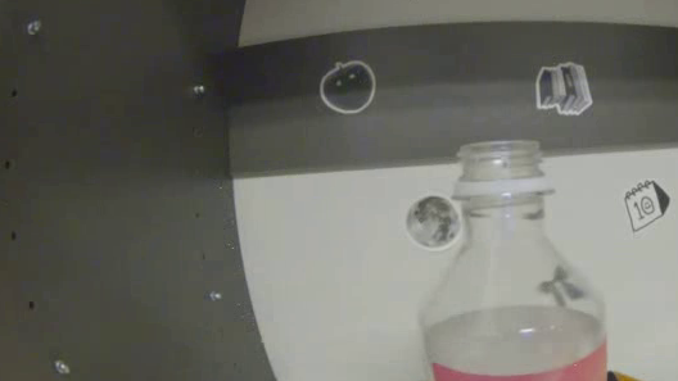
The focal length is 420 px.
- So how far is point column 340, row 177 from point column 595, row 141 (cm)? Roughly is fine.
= 20
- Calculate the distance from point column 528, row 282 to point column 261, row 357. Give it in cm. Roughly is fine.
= 28
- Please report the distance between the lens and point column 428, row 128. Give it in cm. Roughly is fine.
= 30
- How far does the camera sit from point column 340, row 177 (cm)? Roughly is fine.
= 31
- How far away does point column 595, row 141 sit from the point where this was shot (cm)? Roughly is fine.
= 27
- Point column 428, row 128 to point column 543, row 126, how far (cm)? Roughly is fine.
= 9
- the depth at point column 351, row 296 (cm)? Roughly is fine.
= 31
